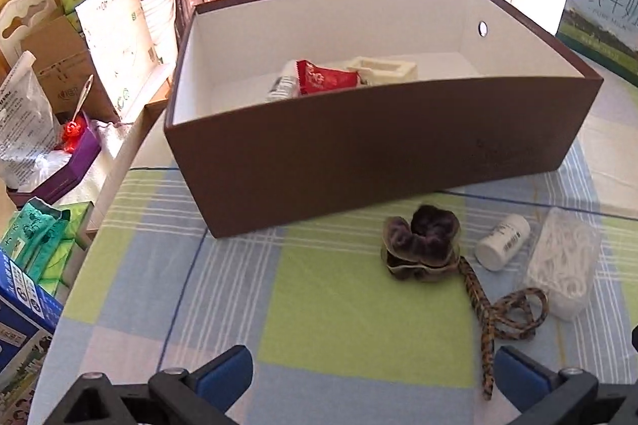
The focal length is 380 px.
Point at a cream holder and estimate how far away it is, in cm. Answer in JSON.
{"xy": [381, 69], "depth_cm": 38.7}
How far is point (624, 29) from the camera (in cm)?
43.6
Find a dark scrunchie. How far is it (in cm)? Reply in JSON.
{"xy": [422, 245], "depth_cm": 25.7}
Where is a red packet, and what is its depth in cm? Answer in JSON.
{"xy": [326, 76], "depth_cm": 35.1}
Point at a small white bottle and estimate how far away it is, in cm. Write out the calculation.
Location: (502, 243)
Edges: (491, 231), (516, 253)
Apparent size = sqrt((516 - 491)^2 + (253 - 231)^2) = 33 px
True size: about 2.6 cm
Depth = focal length * true size / apparent size = 380 * 2.6 / 33 = 29.9 cm
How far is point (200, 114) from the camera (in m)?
0.32
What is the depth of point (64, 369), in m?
0.22
